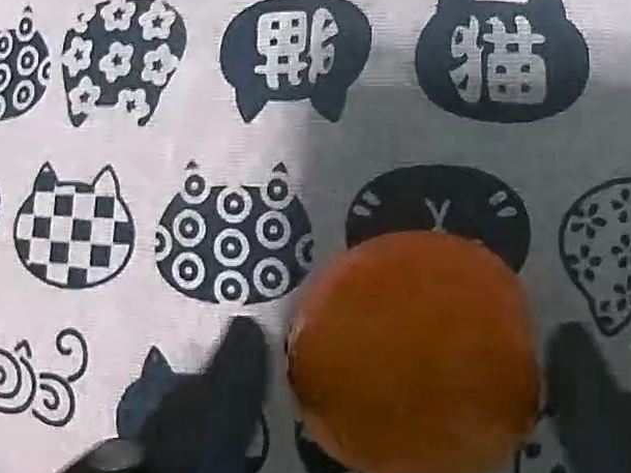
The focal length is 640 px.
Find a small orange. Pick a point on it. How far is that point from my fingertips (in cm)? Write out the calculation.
Where the fingertips would meet: at (405, 352), depth: about 12.9 cm
Small orange: at (413, 358), depth: about 9.7 cm
Forward = object depth - fingertip depth = 9.7 - 12.9 = -3.2 cm
Right of the fingertips: about 0.1 cm
Down from the fingertips: about -0.8 cm
Straight-line distance = sqrt(forward^2 + right^2 + down^2) = sqrt((-3.2)^2 + 0.1^2 + (-0.8)^2) = 3.3 cm
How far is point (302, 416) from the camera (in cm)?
11.0
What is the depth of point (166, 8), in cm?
16.0
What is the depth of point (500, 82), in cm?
14.2
